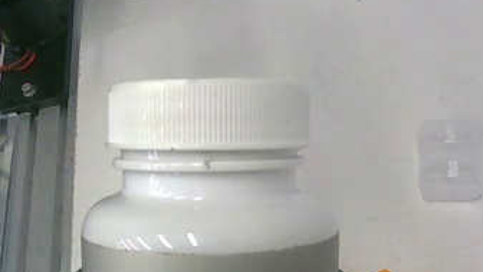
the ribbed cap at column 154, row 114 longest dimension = 4 cm
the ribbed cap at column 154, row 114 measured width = 1 cm
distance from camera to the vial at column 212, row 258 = 9 cm
